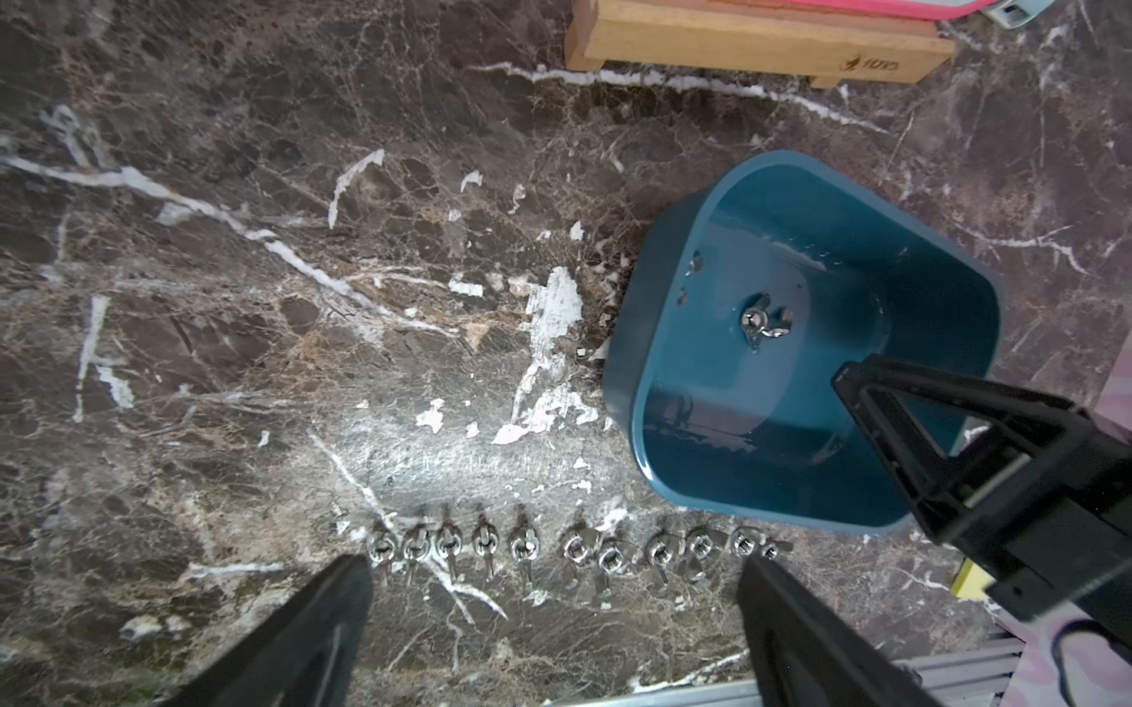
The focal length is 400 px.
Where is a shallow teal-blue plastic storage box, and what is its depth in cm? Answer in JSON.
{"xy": [733, 418], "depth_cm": 27.9}
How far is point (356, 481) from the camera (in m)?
0.217
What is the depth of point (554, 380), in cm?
23.8
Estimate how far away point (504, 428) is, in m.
0.235
